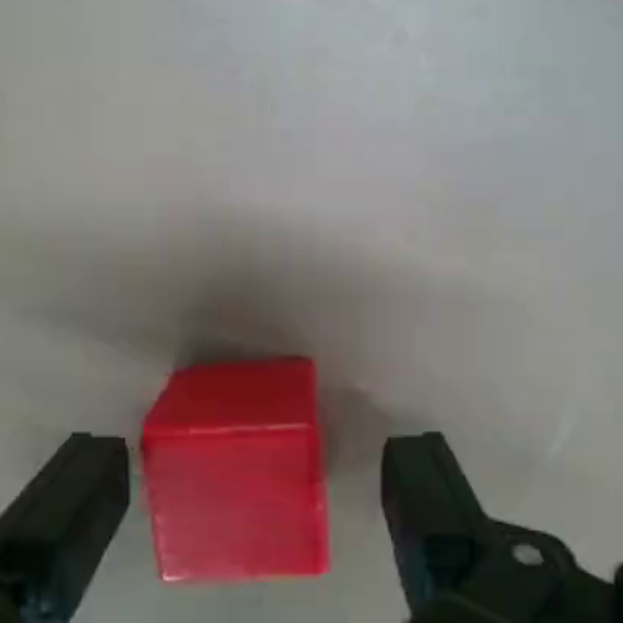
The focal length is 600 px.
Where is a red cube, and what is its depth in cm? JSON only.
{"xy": [232, 430], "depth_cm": 15.4}
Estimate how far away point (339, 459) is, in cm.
21.1
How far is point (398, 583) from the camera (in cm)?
22.0
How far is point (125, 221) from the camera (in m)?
0.197
